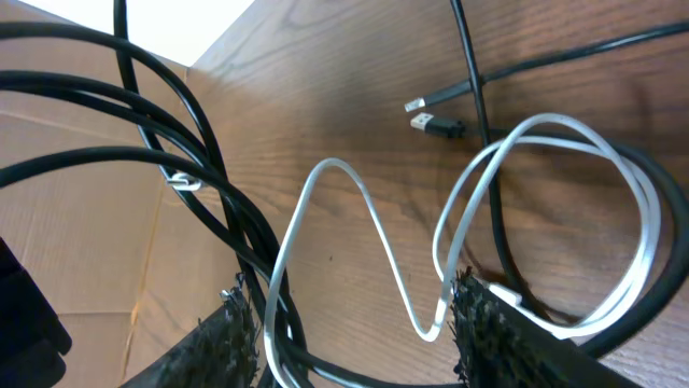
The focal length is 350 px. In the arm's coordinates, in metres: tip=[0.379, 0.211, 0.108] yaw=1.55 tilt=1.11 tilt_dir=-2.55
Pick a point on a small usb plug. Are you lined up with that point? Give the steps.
Small usb plug: at (441, 127)
Going straight down, the gripper lands at: (525, 328)
Error right in the image ≈ -0.025 m
Error up in the image ≈ 0.117 m
Image right, in the arm's axes = (cos(yaw), sin(yaw)) = (cos(1.55), sin(1.55)) = (0.021, 1.000)
Image up, in the arm's axes = (-sin(yaw), cos(yaw)) = (-1.000, 0.021)
Move = error right × image right + error up × image up = -0.025 × (0.021, 1.000) + 0.117 × (-1.000, 0.021) = (-0.118, -0.023) m
Target = tip + move = (0.379, 0.211) + (-0.118, -0.023) = (0.261, 0.188) m
Length of the move = √((-0.118)² + (-0.023)²) = 0.120 m
Lined up (within 0.02 m)? 0.120 ≥ 0.02, so no
